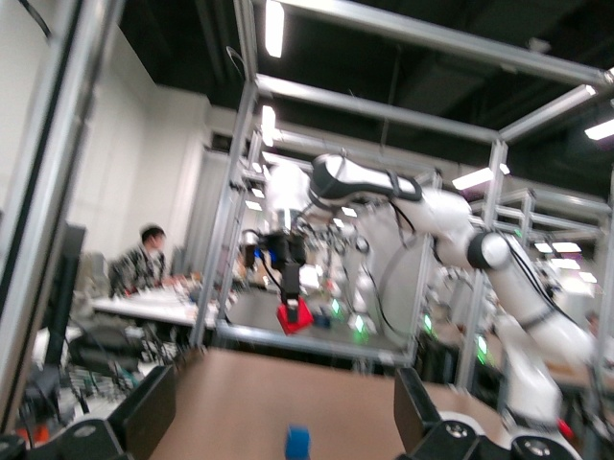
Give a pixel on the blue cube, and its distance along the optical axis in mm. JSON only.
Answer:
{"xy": [298, 443], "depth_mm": 827}

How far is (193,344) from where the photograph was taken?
1548 millimetres

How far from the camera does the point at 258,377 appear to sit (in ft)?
4.359

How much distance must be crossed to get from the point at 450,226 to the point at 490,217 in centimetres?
97.7

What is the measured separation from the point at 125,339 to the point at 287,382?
0.575 metres

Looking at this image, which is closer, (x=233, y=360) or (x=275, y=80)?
(x=233, y=360)

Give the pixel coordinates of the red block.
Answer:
[301, 315]

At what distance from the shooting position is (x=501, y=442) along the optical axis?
105.3 cm

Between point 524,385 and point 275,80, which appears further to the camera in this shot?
point 275,80

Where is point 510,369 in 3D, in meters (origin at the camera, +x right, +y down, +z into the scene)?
(0.541, 0.366, 0.994)

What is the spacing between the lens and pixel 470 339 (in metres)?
1.662

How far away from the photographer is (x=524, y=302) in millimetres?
894

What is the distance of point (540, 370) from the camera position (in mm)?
962

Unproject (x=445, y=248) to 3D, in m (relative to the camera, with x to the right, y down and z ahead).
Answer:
(0.329, 0.036, 0.902)

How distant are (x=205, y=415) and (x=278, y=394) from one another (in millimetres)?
305

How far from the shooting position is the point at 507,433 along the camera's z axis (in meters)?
0.970

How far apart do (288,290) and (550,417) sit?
76.0cm

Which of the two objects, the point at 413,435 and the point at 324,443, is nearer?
the point at 413,435

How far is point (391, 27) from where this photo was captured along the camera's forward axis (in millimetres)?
1065
